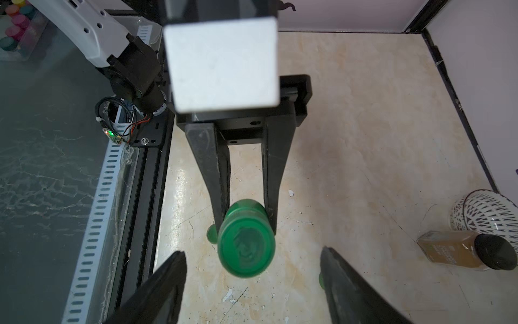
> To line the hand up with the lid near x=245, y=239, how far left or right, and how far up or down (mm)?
left 5 millimetres / up 3 millimetres
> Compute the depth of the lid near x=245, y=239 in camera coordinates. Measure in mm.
102 millimetres
